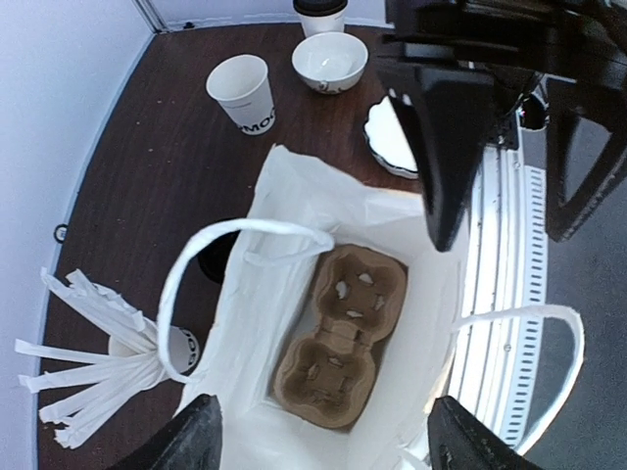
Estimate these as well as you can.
Input: At what distance from the camera does point (130, 48) appear in m?
Output: 0.595 m
Input: Please tell me the depth of point (490, 224) as seen from the camera. In m, please.
Output: 0.427 m
Input: Okay, point (456, 121) versus point (562, 175): which one's closer to the camera?
Output: point (456, 121)
Input: Depth to point (541, 151), please. In m, please.
Output: 0.444 m
Input: Find the distance between point (519, 144) and the camera. In m, please.
Output: 0.450 m
